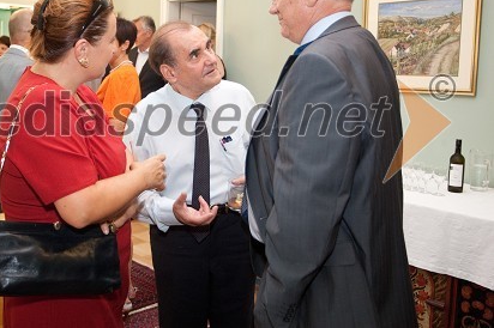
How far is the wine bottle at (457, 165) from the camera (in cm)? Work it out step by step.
Endpoints: (458, 138), (454, 192)
Physical span ≈ 32.2 cm
Span in the image = √((458 - 454)² + (192 - 138)²) = 54 px
Focal length ≈ 500 px
Depth = focal length · physical span / span in the image = 500 · 32.2 / 54 = 298.1 cm
